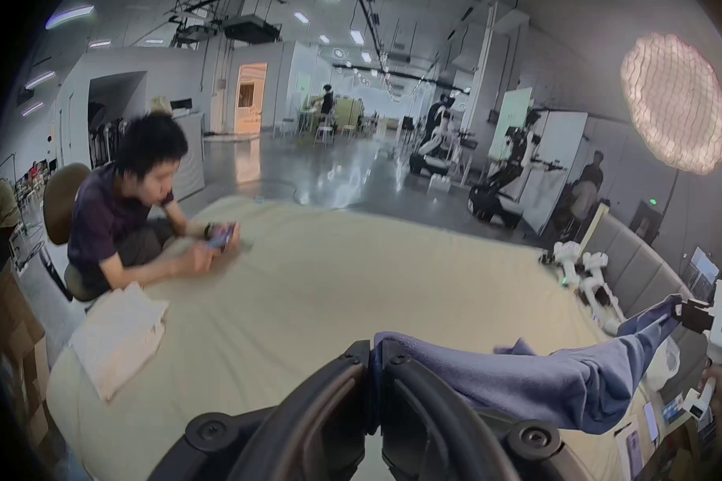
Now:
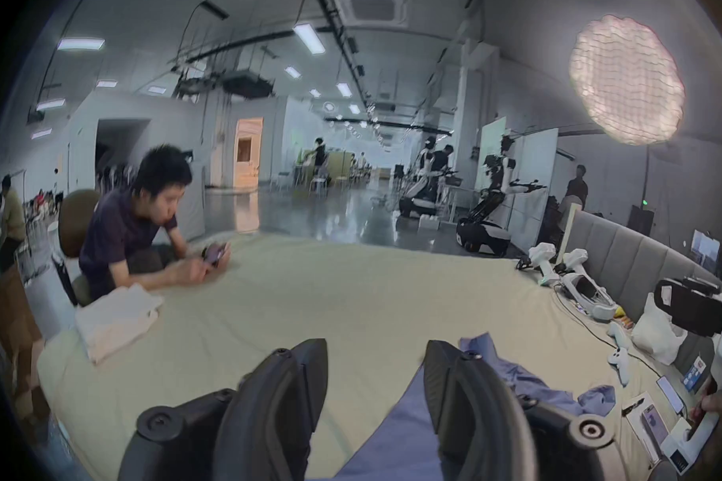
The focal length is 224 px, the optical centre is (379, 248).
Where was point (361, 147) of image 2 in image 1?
[369, 95]
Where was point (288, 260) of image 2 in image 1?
[304, 239]
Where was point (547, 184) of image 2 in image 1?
[568, 167]
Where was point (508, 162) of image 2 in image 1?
[533, 138]
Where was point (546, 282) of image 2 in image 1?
[567, 282]
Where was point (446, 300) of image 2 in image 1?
[478, 300]
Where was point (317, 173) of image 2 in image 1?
[324, 121]
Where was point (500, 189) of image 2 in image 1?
[520, 162]
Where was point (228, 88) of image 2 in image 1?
[231, 34]
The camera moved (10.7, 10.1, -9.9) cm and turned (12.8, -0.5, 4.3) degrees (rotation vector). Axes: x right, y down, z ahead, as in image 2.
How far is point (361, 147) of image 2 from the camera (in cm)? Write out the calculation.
Same point in image 1: (369, 95)
Lens distortion: too large to triangulate
Depth: about 654.3 cm
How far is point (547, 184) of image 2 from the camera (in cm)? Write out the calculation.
Same point in image 1: (568, 167)
Lens distortion: too large to triangulate
Depth: about 218.5 cm
